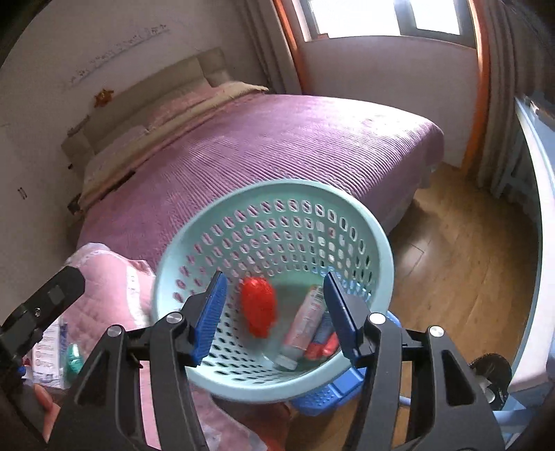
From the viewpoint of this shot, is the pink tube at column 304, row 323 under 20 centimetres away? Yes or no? No
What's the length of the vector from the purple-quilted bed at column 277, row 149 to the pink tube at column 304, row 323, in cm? 58.8
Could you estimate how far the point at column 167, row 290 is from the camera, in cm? 22.4
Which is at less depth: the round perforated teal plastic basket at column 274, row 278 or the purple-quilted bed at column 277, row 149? round perforated teal plastic basket
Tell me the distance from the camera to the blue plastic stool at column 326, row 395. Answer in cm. 28.6
